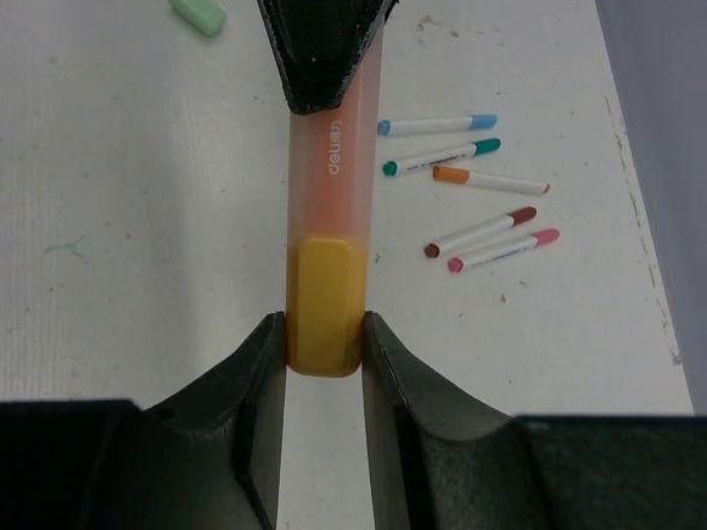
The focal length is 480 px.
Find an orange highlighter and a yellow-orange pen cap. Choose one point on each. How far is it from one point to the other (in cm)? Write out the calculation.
Orange highlighter: at (332, 140), depth ~ 12.8 cm
Yellow-orange pen cap: at (443, 173), depth ~ 41.6 cm
Difference in the image plane ~ 10.5 cm
Depth difference = 41.6 - 12.8 = 28.8 cm
Straight-line distance = sqrt(difference in the image plane**2 + depth difference**2) = sqrt(10.5**2 + 28.8**2) = 30.7 cm
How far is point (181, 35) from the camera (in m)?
0.366
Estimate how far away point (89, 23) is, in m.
0.344
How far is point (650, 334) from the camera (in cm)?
47.4
